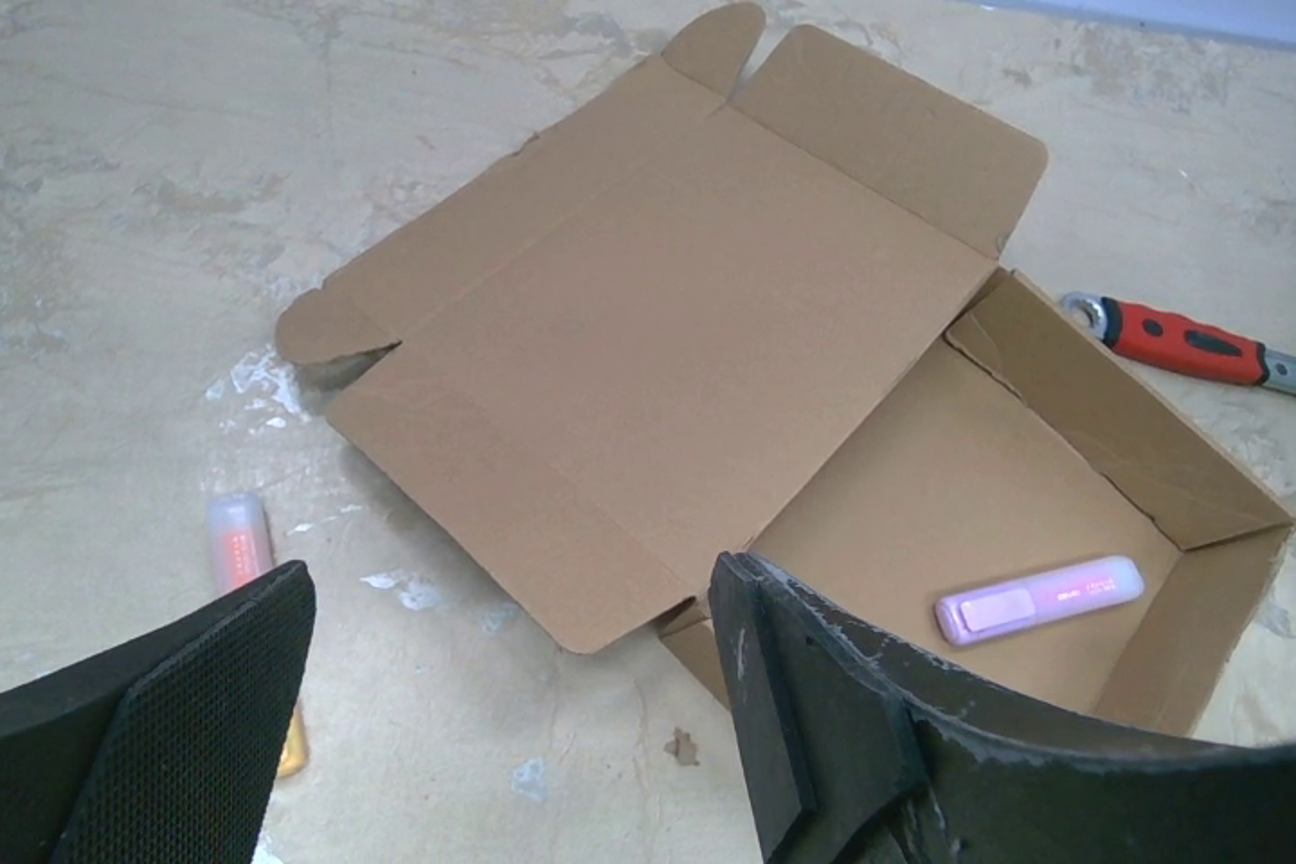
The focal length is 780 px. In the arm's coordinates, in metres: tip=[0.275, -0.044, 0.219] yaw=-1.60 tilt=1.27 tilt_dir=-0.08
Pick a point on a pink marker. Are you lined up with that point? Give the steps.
Pink marker: pixel (1028, 602)
Spot straight below the gripper: (466, 687)
Offset right in the image ≈ 0.272 m
Offset up in the image ≈ 0.044 m
Image right, in the arm's axes = (cos(yaw), sin(yaw)) = (cos(-1.60), sin(-1.60)) = (-0.029, -1.000)
Image up, in the arm's axes = (-sin(yaw), cos(yaw)) = (1.000, -0.029)
Move = offset right * image right + offset up * image up = 0.272 * (-0.029, -1.000) + 0.044 * (1.000, -0.029) = (0.036, -0.273) m
Goal = tip + move = (0.275, -0.044) + (0.036, -0.273) = (0.311, -0.317) m
Distance to move = sqrt(0.036^2 + (-0.273)^2) = 0.275 m
Lined up (within 0.02 m)? 0.275 >= 0.02, so no
